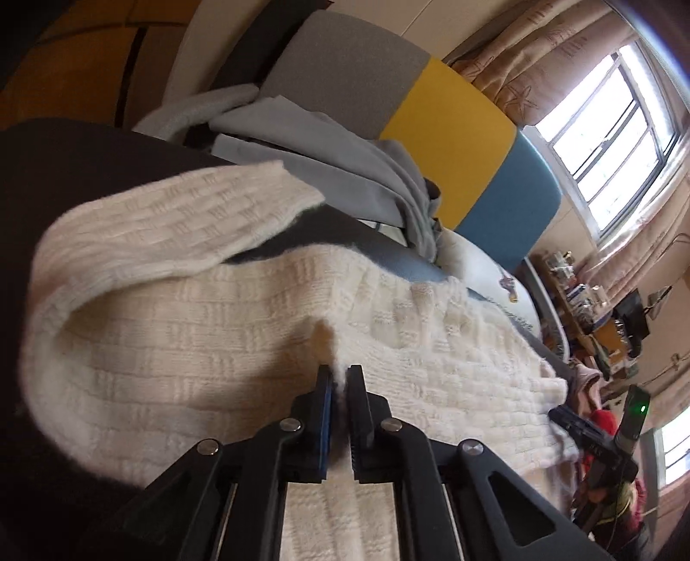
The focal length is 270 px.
Which lies at the greater depth: the surface at x=246, y=271 or the surface at x=547, y=260? the surface at x=547, y=260
What depth would a depth sensor at the camera report for the surface at x=508, y=209 in metres? 0.752 meters
Roughly how much farther back than the surface at x=285, y=88 is the surface at x=472, y=187 in metres? 0.159 meters
i need the depth for the surface at x=238, y=398
Report lengths in metres. 0.118 meters
